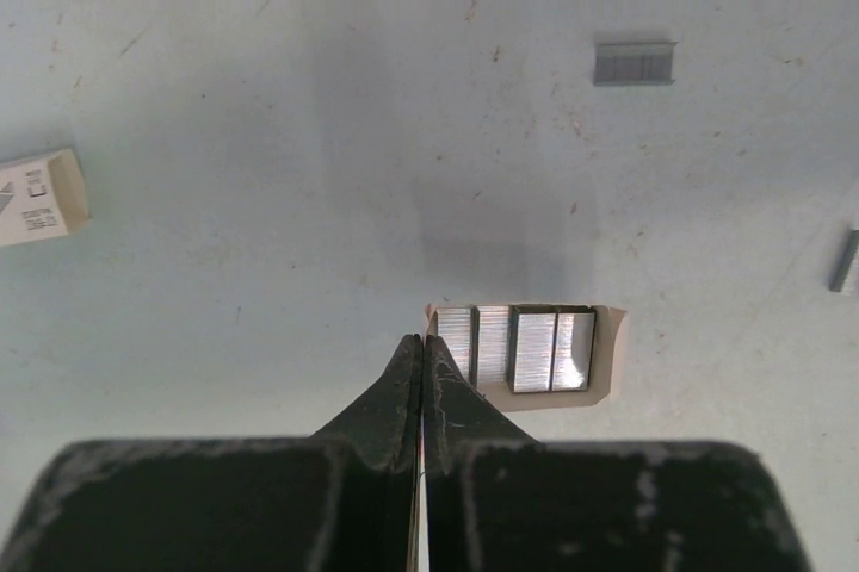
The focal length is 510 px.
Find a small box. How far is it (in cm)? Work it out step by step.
Location: (16, 203)
Opposite edges: (3, 165), (21, 242)
Size in the image = √((21 − 3)² + (242 − 165)²) = 79 px
Actual size ≈ 3.1 cm
Depth = focal length × actual size ÷ size in the image = 510 × 3.1 ÷ 79 = 20.0 cm
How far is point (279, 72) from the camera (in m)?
0.20
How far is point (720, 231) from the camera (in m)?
0.18
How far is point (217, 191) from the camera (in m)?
0.21
